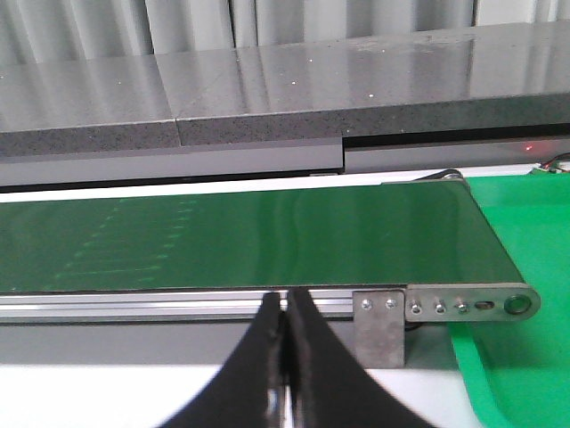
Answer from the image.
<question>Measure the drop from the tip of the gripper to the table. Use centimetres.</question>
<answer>The tips are 18.0cm up.</answer>
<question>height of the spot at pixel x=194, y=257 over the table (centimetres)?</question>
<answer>Its height is 7.0cm.</answer>
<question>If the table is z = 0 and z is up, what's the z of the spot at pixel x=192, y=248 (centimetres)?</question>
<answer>Its height is 7.0cm.</answer>
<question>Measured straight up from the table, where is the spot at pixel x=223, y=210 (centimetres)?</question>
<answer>Its height is 7.0cm.</answer>
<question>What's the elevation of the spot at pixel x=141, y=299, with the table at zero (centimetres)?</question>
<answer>Its height is 6.4cm.</answer>
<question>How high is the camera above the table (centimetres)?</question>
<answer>It's 26.3cm up.</answer>
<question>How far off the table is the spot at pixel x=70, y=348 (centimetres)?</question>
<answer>It's 0.0cm up.</answer>
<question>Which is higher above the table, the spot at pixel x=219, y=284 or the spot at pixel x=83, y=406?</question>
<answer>It's the spot at pixel x=219, y=284.</answer>
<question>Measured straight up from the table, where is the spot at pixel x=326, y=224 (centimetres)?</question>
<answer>Its height is 7.0cm.</answer>
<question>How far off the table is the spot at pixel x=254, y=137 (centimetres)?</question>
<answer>It's 6.5cm up.</answer>
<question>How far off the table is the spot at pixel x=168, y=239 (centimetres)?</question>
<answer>It's 7.1cm up.</answer>
